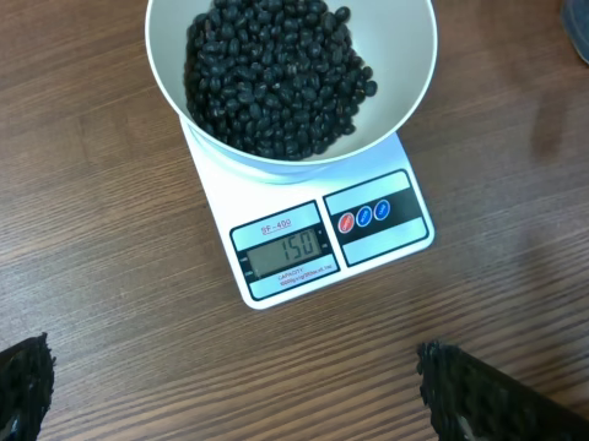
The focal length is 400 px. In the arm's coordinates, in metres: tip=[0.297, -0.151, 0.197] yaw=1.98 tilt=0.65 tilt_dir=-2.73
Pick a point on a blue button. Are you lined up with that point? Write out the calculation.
Blue button: pixel (383, 207)
Where the gripper would land if lowered straight down: (243, 320)
Error right in the image: about 0.102 m
Error up in the image: about 0.083 m
Image right, in the arm's axes = (cos(yaw), sin(yaw)) = (cos(1.98), sin(1.98)) = (-0.398, 0.917)
Image up, in the arm's axes = (-sin(yaw), cos(yaw)) = (-0.917, -0.398)
Move = error right * image right + error up * image up = 0.102 * (-0.398, 0.917) + 0.083 * (-0.917, -0.398) = (-0.117, 0.060) m
Target = tip + move = (0.297, -0.151) + (-0.117, 0.060) = (0.180, -0.091) m
Distance to move = sqrt((-0.117)^2 + 0.060^2) = 0.131 m
Lined up (within 0.02 m)? 0.131 >= 0.02, so no
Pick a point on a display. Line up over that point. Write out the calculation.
Display: pixel (271, 257)
Where the gripper would land if lowered straight down: (243, 320)
Error right in the image: about 0.019 m
Error up in the image: about 0.045 m
Image right, in the arm's axes = (cos(yaw), sin(yaw)) = (cos(1.98), sin(1.98)) = (-0.398, 0.917)
Image up, in the arm's axes = (-sin(yaw), cos(yaw)) = (-0.917, -0.398)
Move = error right * image right + error up * image up = 0.019 * (-0.398, 0.917) + 0.045 * (-0.917, -0.398) = (-0.049, 0.000) m
Target = tip + move = (0.297, -0.151) + (-0.049, 0.000) = (0.248, -0.151) m
Distance to move = sqrt((-0.049)^2 + 0.000^2) = 0.049 m
Lined up before the move (within 0.02 m)? 0.049 >= 0.02, so no
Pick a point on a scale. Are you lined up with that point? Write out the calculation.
Scale: pixel (312, 230)
Where the gripper would land if lowered straight down: (243, 320)
Error right in the image: about 0.049 m
Error up in the image: about 0.065 m
Image right, in the arm's axes = (cos(yaw), sin(yaw)) = (cos(1.98), sin(1.98)) = (-0.398, 0.917)
Image up, in the arm's axes = (-sin(yaw), cos(yaw)) = (-0.917, -0.398)
Move = error right * image right + error up * image up = 0.049 * (-0.398, 0.917) + 0.065 * (-0.917, -0.398) = (-0.079, 0.019) m
Target = tip + move = (0.297, -0.151) + (-0.079, 0.019) = (0.218, -0.132) m
Distance to move = sqrt((-0.079)^2 + 0.019^2) = 0.081 m
Lined up (within 0.02 m)? 0.081 >= 0.02, so no
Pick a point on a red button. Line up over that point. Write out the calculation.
Red button: pixel (347, 219)
Where the gripper would land if lowered straight down: (243, 320)
Error right in the image: about 0.076 m
Error up in the image: about 0.074 m
Image right, in the arm's axes = (cos(yaw), sin(yaw)) = (cos(1.98), sin(1.98)) = (-0.398, 0.917)
Image up, in the arm's axes = (-sin(yaw), cos(yaw)) = (-0.917, -0.398)
Move = error right * image right + error up * image up = 0.076 * (-0.398, 0.917) + 0.074 * (-0.917, -0.398) = (-0.098, 0.040) m
Target = tip + move = (0.297, -0.151) + (-0.098, 0.040) = (0.199, -0.111) m
Distance to move = sqrt((-0.098)^2 + 0.040^2) = 0.106 m
Lined up before the move (within 0.02 m)? 0.106 >= 0.02, so no
